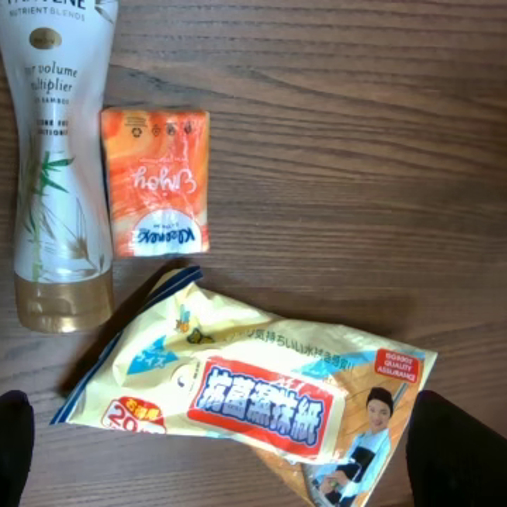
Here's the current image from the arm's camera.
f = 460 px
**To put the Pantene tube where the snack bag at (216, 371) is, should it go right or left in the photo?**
Right.

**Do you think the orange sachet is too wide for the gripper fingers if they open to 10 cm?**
Nope.

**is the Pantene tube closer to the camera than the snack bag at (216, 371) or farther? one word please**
Closer.

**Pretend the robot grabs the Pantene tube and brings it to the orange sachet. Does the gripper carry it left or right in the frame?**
Right.

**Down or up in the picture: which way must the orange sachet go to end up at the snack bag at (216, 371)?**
Down.

